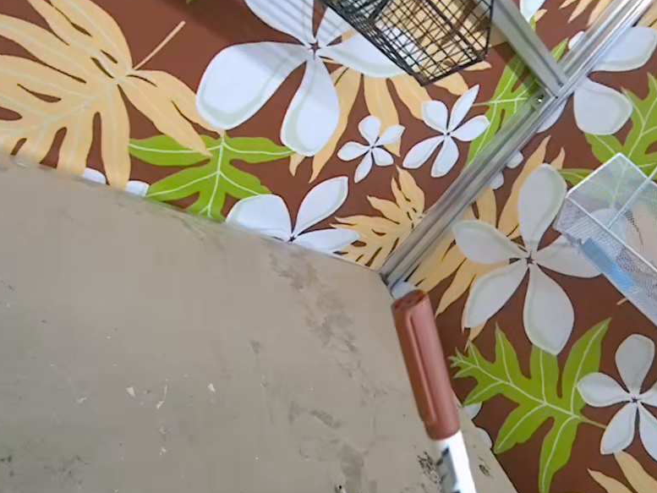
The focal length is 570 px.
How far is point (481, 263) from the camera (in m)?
0.898
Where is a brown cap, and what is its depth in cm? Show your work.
Pixel: (415, 320)
Opposite edges: (407, 293), (445, 438)
Apparent size = sqrt((445 - 407)**2 + (438 - 293)**2) = 150 px
Physical size ~ 4.2 cm
Depth = focal length * physical size / apparent size = 570 * 4.2 / 150 = 16.0 cm
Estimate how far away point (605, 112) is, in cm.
81.7
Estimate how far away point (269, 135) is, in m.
0.666
